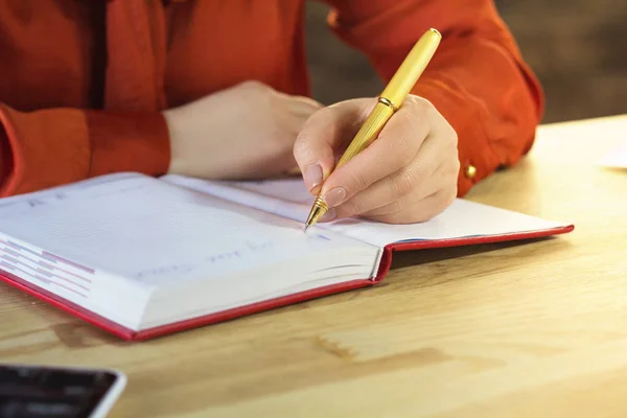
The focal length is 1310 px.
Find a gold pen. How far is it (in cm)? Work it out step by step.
Position in the image: (387, 105)
Edges: (305, 230), (437, 31)
Apparent size = √((437 - 305)² + (230 - 31)²) = 239 px
Real size ≈ 12.3 cm
Distance = focal length × real size / apparent size = 1310 × 12.3 / 239 = 67.4 cm
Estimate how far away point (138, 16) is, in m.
0.829
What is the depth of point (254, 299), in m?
0.597
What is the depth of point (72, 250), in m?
0.615
